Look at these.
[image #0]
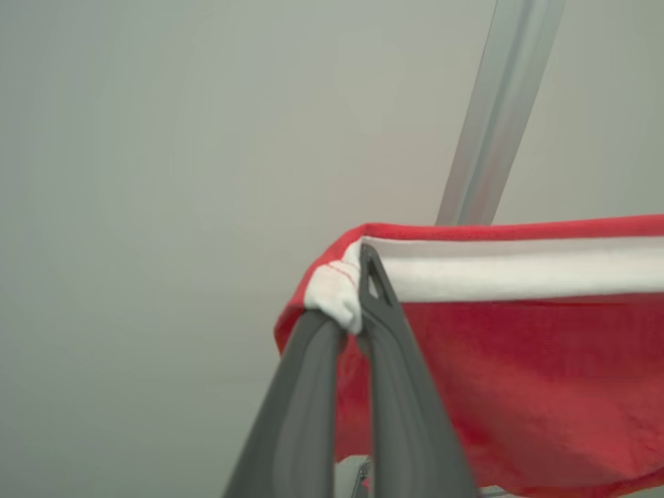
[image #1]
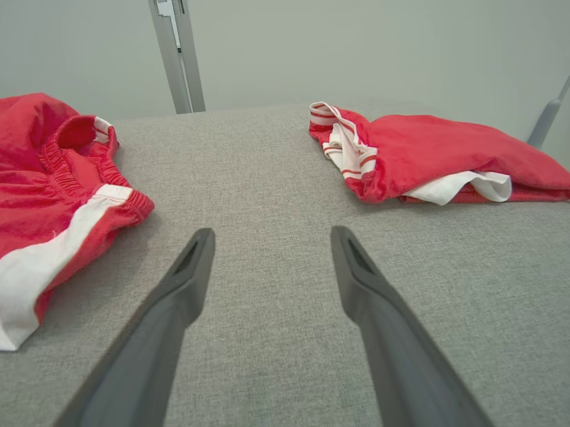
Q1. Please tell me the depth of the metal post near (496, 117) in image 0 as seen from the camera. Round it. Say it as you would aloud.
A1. Thirty-one centimetres.

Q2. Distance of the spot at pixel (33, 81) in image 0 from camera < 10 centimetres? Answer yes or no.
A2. No.

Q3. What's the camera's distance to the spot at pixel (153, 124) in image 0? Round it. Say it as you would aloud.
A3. Twenty-six centimetres.

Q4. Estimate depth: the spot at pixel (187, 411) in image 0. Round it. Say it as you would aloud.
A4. Thirty-nine centimetres.

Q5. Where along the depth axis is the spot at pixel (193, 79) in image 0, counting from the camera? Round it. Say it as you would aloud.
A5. Twenty-five centimetres.

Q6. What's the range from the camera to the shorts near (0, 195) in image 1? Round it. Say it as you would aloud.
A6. Nineteen centimetres.

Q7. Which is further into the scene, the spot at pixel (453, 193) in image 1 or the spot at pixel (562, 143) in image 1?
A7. The spot at pixel (562, 143) in image 1.

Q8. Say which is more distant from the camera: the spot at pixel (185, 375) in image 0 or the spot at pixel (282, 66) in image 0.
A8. The spot at pixel (185, 375) in image 0.

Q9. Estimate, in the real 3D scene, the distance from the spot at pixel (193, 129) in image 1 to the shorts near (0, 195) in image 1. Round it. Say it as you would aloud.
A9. Twenty-two centimetres.

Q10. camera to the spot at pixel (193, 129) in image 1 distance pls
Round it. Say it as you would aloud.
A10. Thirty-seven centimetres.

